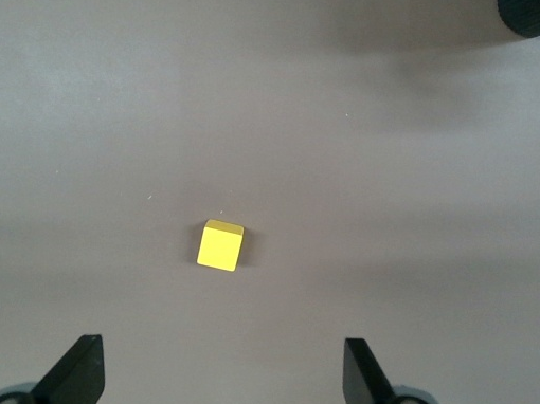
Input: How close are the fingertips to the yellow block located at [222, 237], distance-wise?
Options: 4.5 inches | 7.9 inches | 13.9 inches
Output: 13.9 inches
